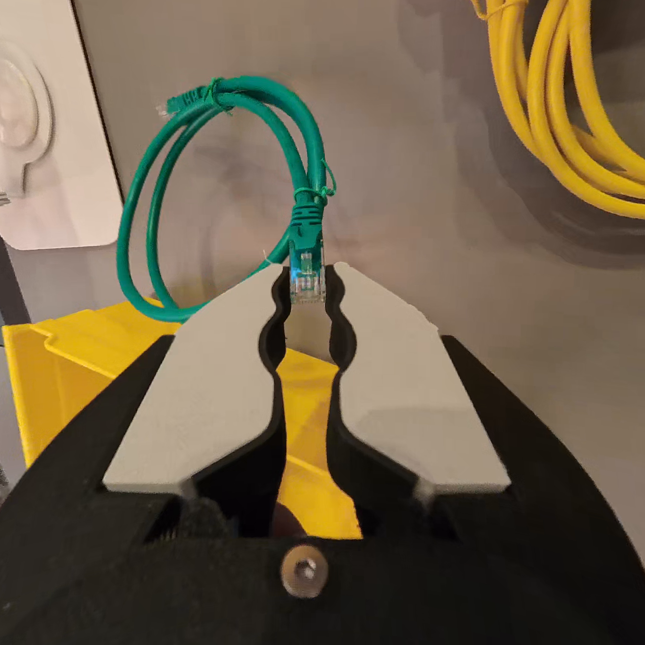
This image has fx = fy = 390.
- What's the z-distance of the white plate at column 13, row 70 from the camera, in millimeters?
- Approximately 267 mm
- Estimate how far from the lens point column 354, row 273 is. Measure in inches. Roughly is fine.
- Approximately 5 in
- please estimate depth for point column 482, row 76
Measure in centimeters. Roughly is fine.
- Approximately 18 cm
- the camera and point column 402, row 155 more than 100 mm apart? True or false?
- True
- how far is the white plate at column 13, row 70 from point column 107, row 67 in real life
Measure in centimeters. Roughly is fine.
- Approximately 8 cm
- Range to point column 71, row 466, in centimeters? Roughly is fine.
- Approximately 7 cm
